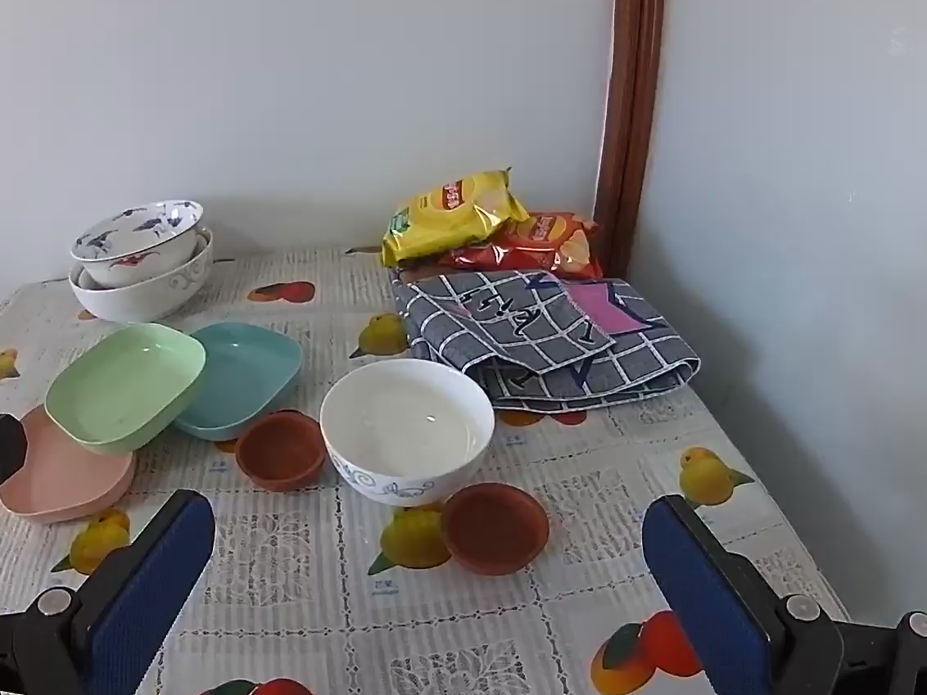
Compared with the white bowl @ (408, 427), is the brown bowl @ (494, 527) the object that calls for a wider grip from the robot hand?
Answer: no
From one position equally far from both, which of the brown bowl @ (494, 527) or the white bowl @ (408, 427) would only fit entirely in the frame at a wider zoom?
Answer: the white bowl
